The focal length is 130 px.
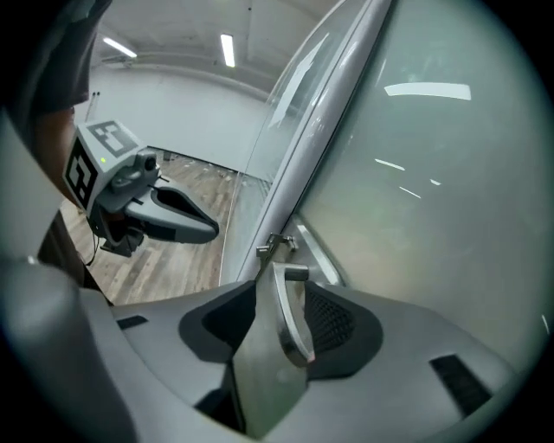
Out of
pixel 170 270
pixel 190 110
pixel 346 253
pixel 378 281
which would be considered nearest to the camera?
pixel 378 281

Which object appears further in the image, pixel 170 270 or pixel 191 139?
pixel 191 139

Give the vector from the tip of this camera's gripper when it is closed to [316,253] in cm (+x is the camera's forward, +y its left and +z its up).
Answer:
(5.9, -5.8, 0.8)

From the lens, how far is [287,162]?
0.759 ft

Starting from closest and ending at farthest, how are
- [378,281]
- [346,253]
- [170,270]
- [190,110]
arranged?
[378,281] < [346,253] < [170,270] < [190,110]

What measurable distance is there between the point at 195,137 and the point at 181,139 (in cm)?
61.2

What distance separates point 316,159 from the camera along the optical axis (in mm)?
209

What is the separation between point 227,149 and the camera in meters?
4.071

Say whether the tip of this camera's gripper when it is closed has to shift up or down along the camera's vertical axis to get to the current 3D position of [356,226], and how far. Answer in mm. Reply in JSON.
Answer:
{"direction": "up", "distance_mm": 46}

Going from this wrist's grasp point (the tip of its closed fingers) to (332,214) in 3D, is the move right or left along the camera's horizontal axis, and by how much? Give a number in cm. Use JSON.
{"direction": "right", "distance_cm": 8.5}

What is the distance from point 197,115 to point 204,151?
135.5 centimetres

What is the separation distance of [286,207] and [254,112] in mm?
4834

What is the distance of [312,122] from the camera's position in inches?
7.49

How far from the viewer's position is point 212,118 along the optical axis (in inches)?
138.01

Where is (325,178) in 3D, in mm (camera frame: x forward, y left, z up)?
(202, -79, 68)

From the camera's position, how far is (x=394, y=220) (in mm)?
99

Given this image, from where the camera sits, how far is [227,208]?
258.0 cm

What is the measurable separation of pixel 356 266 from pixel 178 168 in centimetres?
478.5

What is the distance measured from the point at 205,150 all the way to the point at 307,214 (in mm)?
5278

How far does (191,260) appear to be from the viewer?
135.0 centimetres

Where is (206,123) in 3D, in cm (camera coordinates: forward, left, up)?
(355.9, 245.9, 335.0)

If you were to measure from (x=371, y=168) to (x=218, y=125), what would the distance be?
517.7cm

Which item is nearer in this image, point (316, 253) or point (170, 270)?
point (316, 253)

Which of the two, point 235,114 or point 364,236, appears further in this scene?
point 235,114

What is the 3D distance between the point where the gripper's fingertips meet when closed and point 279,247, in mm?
157

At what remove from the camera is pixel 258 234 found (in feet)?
0.956

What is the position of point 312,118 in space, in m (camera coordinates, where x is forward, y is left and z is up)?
(0.189, -0.061, 0.176)
